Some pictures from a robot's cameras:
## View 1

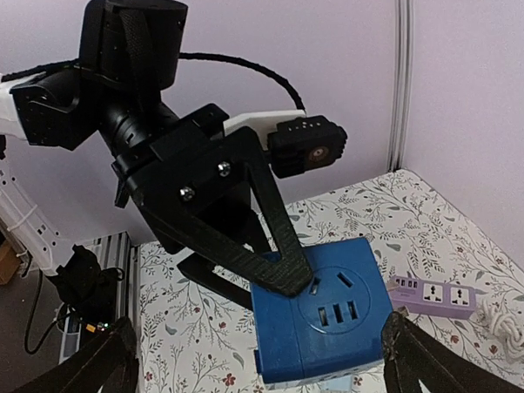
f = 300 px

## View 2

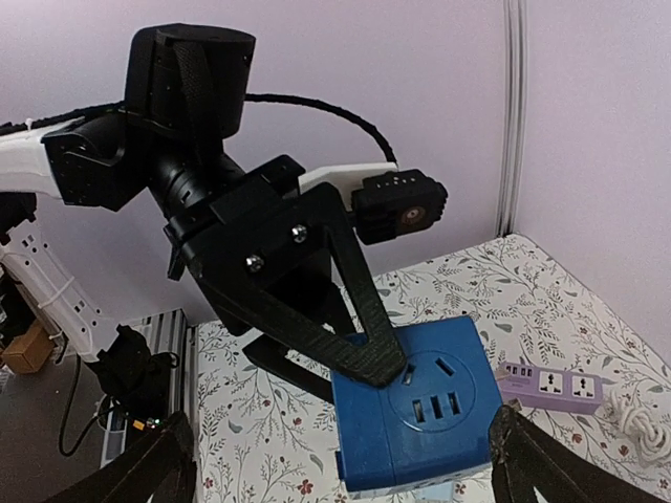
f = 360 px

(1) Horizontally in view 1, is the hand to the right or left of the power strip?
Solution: left
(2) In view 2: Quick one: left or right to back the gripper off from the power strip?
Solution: left
